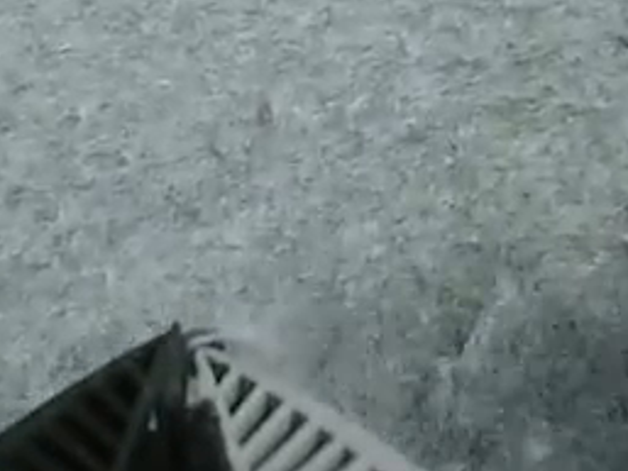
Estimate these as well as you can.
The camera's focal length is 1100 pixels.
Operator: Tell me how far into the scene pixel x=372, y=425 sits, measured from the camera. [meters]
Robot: 0.221 meters
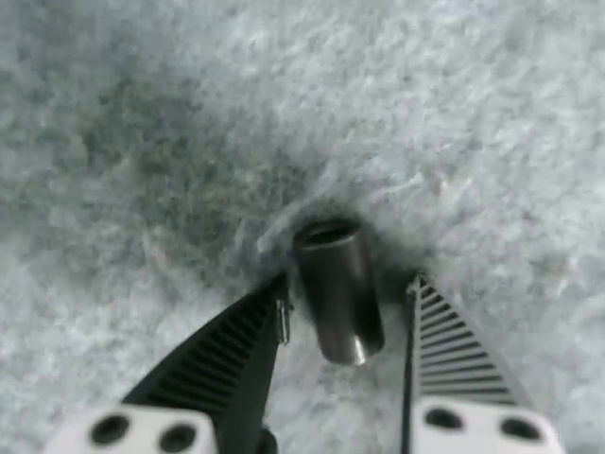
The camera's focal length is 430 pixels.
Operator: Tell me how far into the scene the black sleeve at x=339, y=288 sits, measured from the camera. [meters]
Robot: 0.101 meters
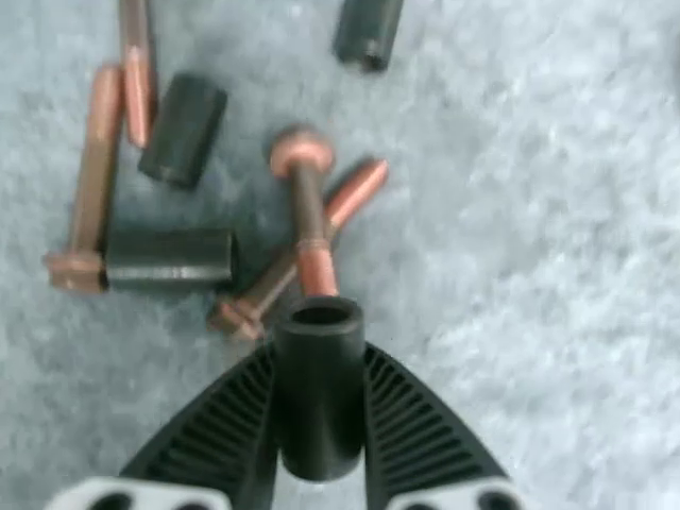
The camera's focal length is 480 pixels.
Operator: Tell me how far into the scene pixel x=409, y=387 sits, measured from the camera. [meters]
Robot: 0.105 meters
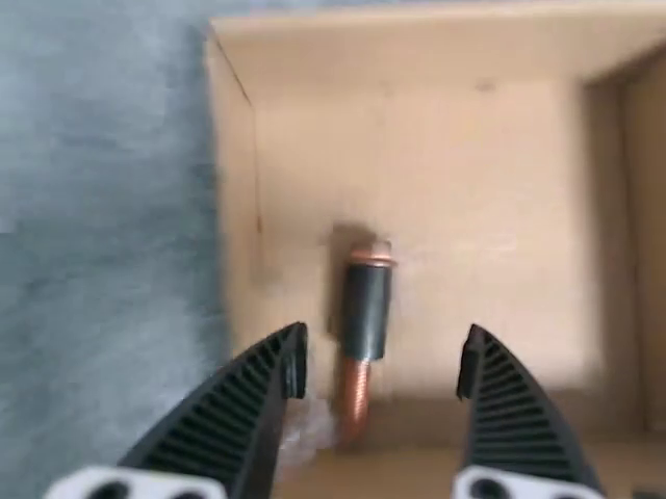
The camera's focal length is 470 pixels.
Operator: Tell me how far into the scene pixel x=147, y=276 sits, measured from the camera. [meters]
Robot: 0.190 meters
